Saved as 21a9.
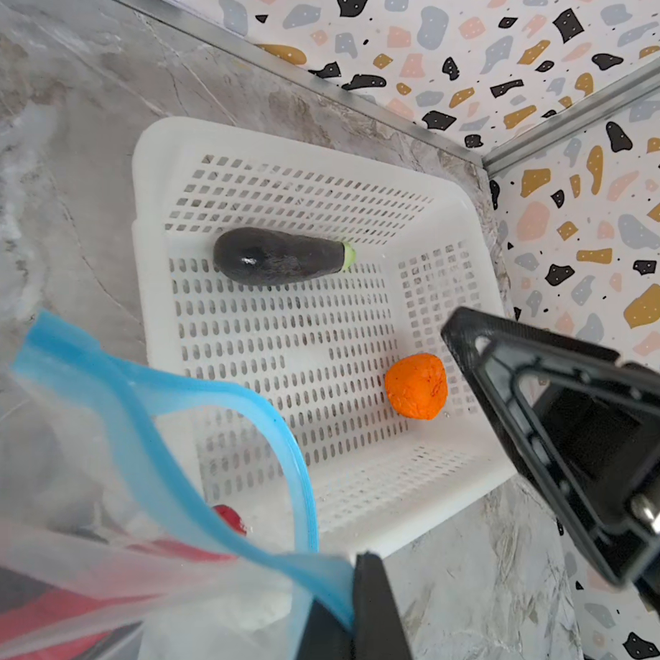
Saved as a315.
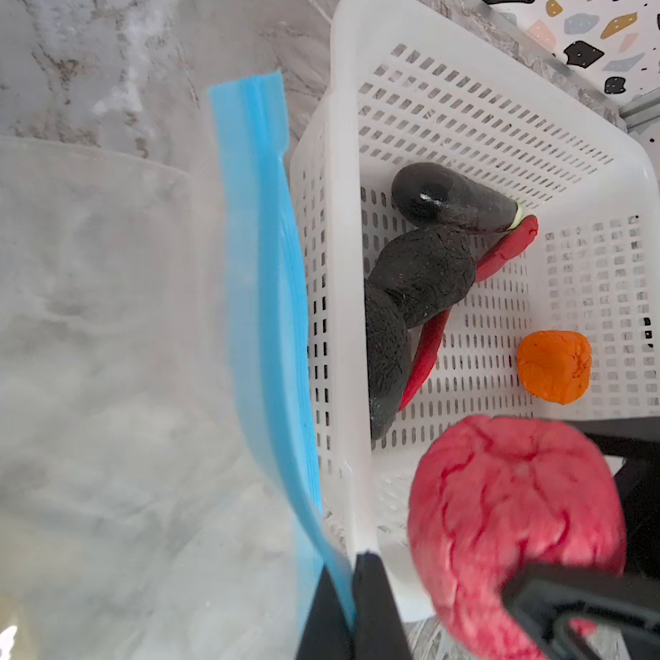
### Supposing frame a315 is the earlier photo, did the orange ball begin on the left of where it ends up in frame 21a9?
No

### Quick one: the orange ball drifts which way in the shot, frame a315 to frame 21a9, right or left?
Left

